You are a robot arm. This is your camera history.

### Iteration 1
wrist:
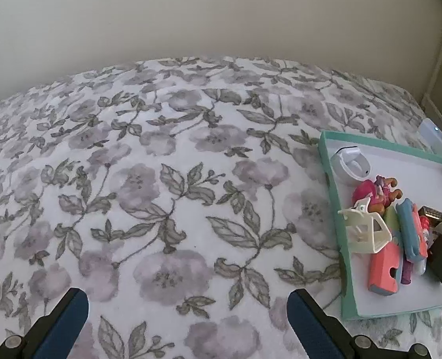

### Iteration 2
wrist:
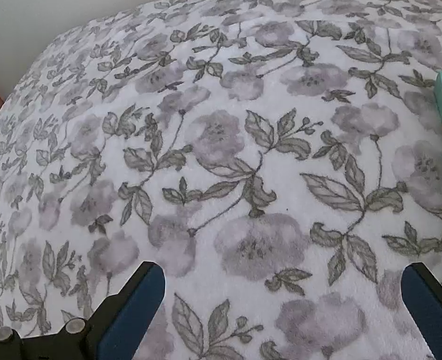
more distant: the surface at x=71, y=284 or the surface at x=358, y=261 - The surface at x=71, y=284.
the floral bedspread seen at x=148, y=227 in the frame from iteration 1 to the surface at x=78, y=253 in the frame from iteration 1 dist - 9.0 centimetres.
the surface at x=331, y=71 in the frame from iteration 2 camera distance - 30.1 centimetres.
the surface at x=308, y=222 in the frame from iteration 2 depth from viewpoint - 22.8 centimetres.
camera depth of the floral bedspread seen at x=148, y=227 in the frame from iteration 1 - 25.2 centimetres.
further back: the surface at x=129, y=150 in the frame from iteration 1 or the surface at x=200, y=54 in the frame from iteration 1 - The surface at x=200, y=54 in the frame from iteration 1.
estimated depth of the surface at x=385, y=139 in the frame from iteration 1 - 34.5 centimetres.
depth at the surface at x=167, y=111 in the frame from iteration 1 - 37.6 centimetres.
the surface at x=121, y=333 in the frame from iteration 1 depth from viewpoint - 18.0 centimetres.
